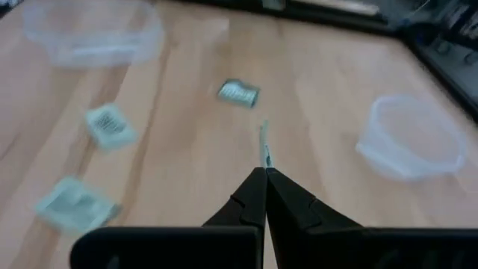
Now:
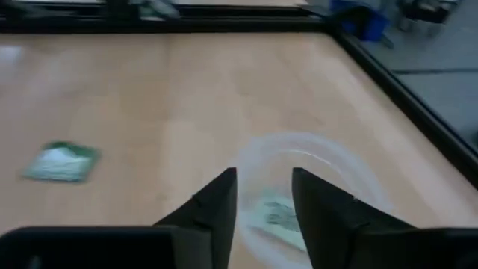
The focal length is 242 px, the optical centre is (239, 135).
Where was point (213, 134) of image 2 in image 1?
[332, 95]
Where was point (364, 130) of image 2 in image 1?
[434, 113]
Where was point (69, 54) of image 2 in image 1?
[215, 21]
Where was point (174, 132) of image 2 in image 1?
[305, 89]
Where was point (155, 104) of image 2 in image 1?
[287, 68]
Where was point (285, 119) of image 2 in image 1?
[378, 95]
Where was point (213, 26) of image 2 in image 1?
[315, 19]
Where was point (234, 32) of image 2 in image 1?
[329, 26]
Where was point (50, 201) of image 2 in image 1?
[242, 113]
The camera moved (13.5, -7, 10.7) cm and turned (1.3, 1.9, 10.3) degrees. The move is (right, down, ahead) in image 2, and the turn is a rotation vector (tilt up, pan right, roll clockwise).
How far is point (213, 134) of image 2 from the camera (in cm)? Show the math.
Match in image 1: (332, 95)
Lens distortion: small
With the camera's turn undone = (332, 95) rotated by (-1.3, -1.9, -10.3) degrees = (315, 86)
Disparity in x = 315 - 213 = 102 px
Pixels from centre = 315 - 239 = 76 px
Depth = (focal length · move right - pixels from centre · move ahead) / disparity = (242 · 13.5 - 76 · 10.7) / 102 = (3267 - 813.2) / 102 = 2453.8 / 102 = 24.1 cm
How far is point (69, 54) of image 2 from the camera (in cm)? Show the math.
Match in image 1: (215, 21)
Lens distortion: small
With the camera's turn undone = (215, 21) rotated by (-1.3, -1.9, -10.3) degrees = (188, 34)
Disparity in x = 188 - 69 = 119 px
Pixels from centre = 188 - 239 = -51 px
Depth = (focal length · move right - pixels from centre · move ahead) / disparity = (242 · 13.5 - (-51) · 10.7) / 119 = (3267 - (-545.7)) / 119 = 3812.7 / 119 = 32.0 cm
